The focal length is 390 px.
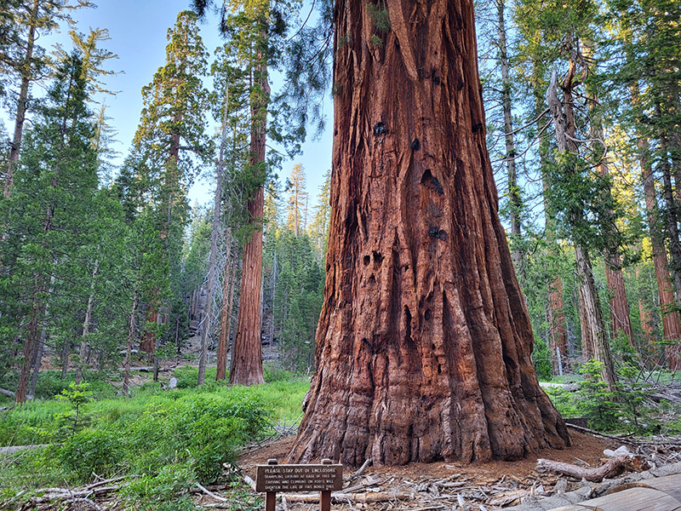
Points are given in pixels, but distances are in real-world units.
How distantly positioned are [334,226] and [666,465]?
3779mm

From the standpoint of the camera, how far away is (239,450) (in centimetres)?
522

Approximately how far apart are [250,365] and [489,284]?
485 inches

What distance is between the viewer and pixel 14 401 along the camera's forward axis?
535 inches

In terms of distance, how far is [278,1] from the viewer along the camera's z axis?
6445 millimetres

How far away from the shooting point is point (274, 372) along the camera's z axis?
73.9ft

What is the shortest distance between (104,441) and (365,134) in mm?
4571

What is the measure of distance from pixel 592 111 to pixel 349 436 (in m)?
9.21

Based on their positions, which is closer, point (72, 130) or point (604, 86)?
point (604, 86)

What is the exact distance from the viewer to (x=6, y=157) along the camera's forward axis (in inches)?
896

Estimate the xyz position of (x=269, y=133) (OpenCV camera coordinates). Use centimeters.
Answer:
(-255, -438, 1416)

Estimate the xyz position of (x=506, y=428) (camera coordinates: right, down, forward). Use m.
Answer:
(1.56, 1.63, 3.71)

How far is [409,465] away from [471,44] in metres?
5.12

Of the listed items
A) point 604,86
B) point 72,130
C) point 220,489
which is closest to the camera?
point 220,489

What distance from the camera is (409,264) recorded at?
13.7ft

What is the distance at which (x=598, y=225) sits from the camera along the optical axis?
688 cm

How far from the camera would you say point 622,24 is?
11.2 meters

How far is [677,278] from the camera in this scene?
1173 centimetres

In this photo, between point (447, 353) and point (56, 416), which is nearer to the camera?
point (447, 353)

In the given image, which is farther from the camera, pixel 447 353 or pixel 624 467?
pixel 447 353

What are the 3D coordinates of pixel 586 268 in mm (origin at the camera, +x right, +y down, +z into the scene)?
(4268, 228, 6840)

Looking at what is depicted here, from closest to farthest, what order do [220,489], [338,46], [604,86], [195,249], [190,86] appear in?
[220,489]
[338,46]
[604,86]
[190,86]
[195,249]

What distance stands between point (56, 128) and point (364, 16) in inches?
689
